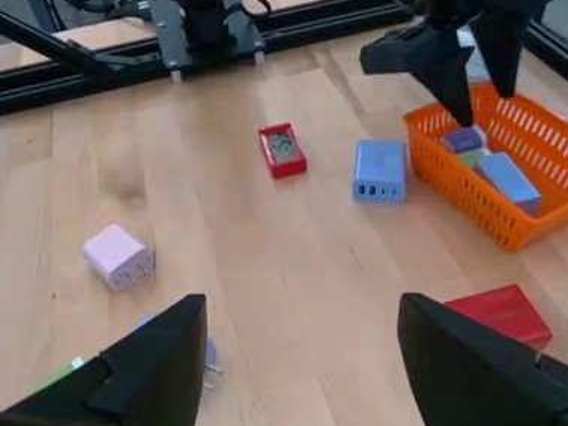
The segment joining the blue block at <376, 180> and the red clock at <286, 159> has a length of 9.5 centimetres.
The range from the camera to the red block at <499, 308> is 33.7 centimetres.
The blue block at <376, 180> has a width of 4.4 centimetres.
